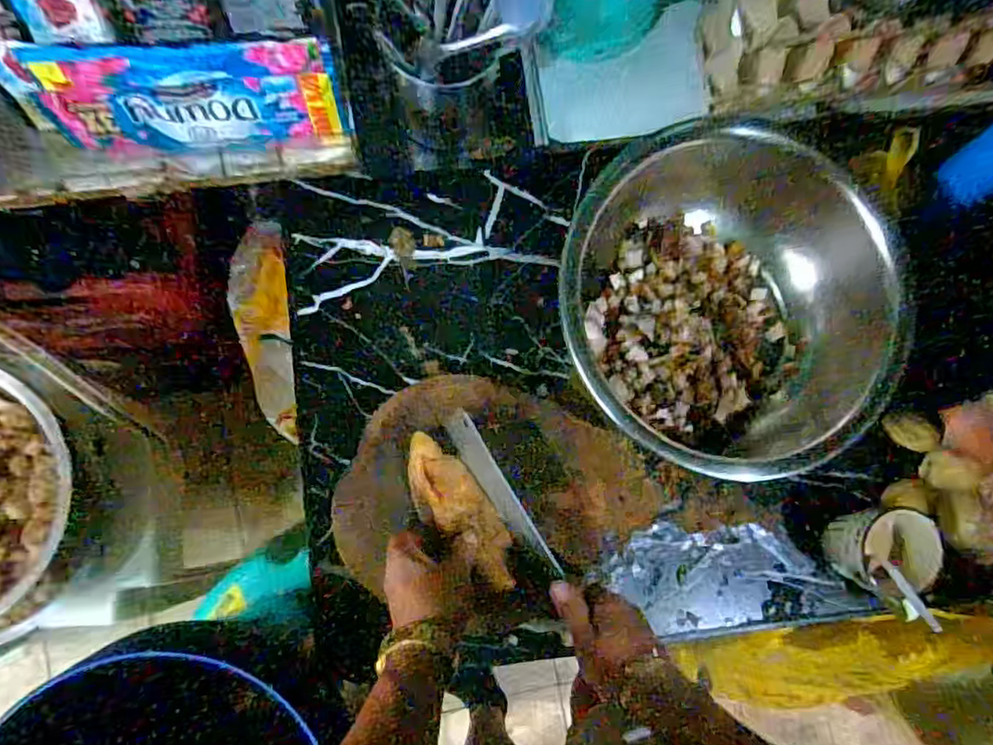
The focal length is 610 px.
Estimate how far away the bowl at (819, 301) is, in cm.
66.1
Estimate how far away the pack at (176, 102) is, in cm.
54.3
